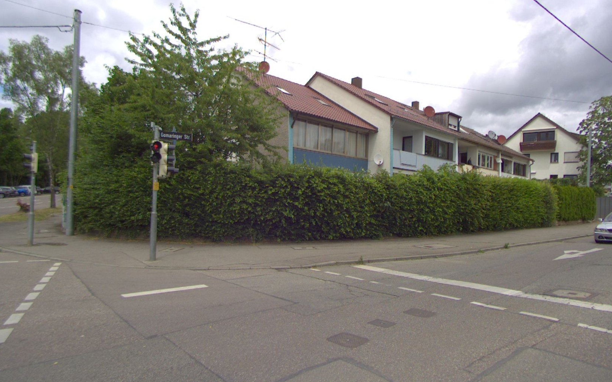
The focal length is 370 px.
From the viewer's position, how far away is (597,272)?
331 inches

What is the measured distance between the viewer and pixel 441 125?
2917cm

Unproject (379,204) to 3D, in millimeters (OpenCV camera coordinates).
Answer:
(2860, 539, 14643)

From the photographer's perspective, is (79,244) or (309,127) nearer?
(79,244)

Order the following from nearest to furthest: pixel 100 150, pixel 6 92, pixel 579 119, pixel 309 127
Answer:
pixel 100 150 < pixel 309 127 < pixel 6 92 < pixel 579 119

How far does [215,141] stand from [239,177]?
68.2 inches

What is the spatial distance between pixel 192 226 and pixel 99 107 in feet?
22.8

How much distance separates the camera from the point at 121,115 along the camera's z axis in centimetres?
1317

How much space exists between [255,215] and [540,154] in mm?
48947

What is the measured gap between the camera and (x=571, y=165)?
47467 millimetres

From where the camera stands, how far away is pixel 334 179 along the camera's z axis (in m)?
13.7

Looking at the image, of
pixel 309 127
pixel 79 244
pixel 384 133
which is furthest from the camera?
pixel 384 133

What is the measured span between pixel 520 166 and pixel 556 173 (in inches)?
446

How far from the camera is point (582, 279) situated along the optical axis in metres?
7.53

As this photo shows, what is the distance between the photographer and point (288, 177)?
42.6 ft

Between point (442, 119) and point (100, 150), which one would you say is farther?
point (442, 119)

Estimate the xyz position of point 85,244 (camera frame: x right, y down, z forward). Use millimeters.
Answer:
(-7345, 1707, 11850)

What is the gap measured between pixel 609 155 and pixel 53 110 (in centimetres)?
5476

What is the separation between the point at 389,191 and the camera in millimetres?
14882

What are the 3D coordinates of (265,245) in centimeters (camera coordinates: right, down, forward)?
(-133, 172, 1196)

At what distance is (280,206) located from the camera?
1300 cm

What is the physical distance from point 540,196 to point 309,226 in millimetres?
16079
